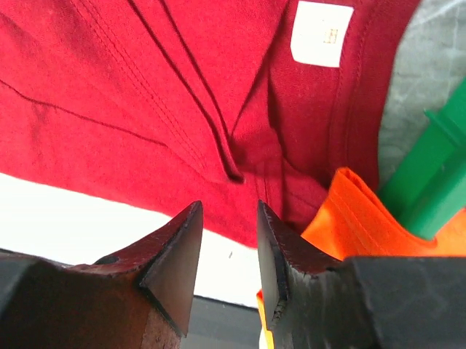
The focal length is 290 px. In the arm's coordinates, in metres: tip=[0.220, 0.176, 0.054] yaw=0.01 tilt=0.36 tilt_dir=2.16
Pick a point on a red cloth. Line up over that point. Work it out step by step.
Red cloth: at (159, 105)
Where the gripper would land: (242, 171)
Gap right in the image ≈ -0.049 m
Gap up in the image ≈ 0.040 m
Image right, in the arm's axes = (cos(yaw), sin(yaw)) = (cos(0.01), sin(0.01)) = (1.000, 0.010)
Image up, in the arm's axes = (-sin(yaw), cos(yaw)) = (-0.010, 1.000)
Move = gap right × image right + gap up × image up = -0.049 × (1.000, 0.010) + 0.040 × (-0.010, 1.000) = (-0.049, 0.040) m
New position = tip + move = (0.220, 0.176) + (-0.049, 0.040) = (0.171, 0.216) m
Length of the move = √((-0.049)² + 0.040²) = 0.063 m
Already lined up (within 0.02 m)? 0.063 ≥ 0.02, so no
